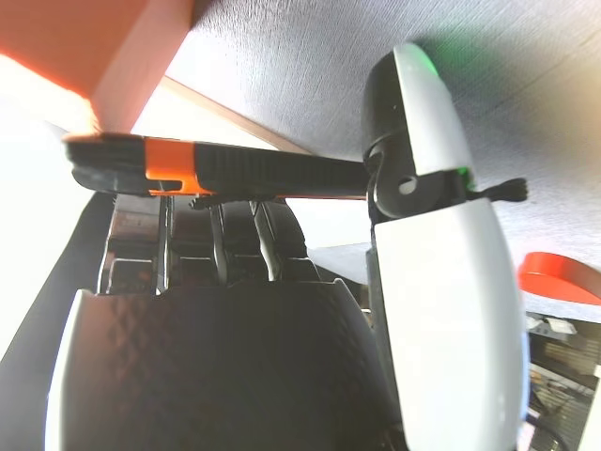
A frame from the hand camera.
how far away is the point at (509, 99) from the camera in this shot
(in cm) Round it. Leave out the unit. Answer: 9
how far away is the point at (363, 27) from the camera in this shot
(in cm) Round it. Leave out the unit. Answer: 9
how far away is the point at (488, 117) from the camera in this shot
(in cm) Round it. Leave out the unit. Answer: 10
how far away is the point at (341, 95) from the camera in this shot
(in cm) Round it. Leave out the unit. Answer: 12
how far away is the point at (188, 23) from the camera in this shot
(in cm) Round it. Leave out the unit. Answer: 11
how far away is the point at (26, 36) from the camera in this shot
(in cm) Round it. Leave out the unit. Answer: 6
